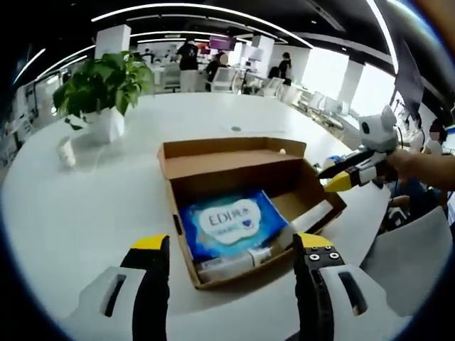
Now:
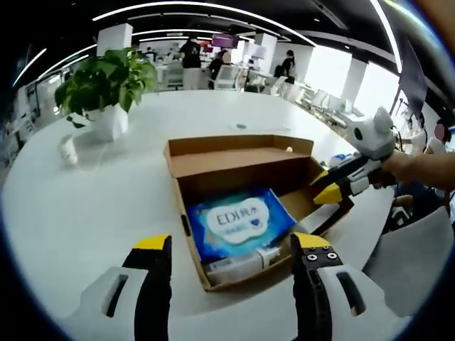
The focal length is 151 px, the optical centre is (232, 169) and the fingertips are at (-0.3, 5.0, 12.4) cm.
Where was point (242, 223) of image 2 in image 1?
[234, 224]
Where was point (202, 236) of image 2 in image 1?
[194, 236]
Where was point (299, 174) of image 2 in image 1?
[291, 176]
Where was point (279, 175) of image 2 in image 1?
[271, 177]
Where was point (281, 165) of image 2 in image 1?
[274, 166]
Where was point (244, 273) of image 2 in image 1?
[234, 272]
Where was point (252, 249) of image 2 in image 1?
[243, 249]
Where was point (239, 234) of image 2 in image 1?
[231, 234]
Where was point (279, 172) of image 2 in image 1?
[272, 174]
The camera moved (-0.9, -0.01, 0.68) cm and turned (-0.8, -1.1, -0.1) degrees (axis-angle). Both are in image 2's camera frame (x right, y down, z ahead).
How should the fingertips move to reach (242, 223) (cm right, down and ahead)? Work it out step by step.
Match in image 1: (234, 224)
Lens distortion: small
Without the rotation = (234, 224) rotated by (0.8, 1.1, 0.1) degrees = (237, 222)
Disparity in x = 237 − 242 = -5 px, too small to triangulate
Depth by eye ≈ 23.5 cm
Right of the camera ≈ 1.7 cm
Down from the camera ≈ 8.8 cm
Offset = (right, down, depth) − fingertips = (1.7, 8.8, 23.5) − (-0.3, 5.0, 12.4) = (2.0, 3.8, 11.1) cm
Would closing now pinch that exact spot? no
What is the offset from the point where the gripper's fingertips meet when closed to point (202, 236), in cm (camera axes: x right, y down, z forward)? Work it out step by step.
Match in image 1: (194, 236)
Lens distortion: small
Without the rotation = (194, 236) rotated by (0.8, 1.1, 0.1) degrees = (197, 233)
Disparity in x = 197 − 202 = -5 px, too small to triangulate
Depth by eye ≈ 20.4 cm
Right of the camera ≈ -4.5 cm
Down from the camera ≈ 9.9 cm
Offset = (right, down, depth) − fingertips = (-4.5, 9.9, 20.4) − (-0.3, 5.0, 12.4) = (-4.2, 4.9, 8.0) cm
Would closing now pinch that exact spot? no
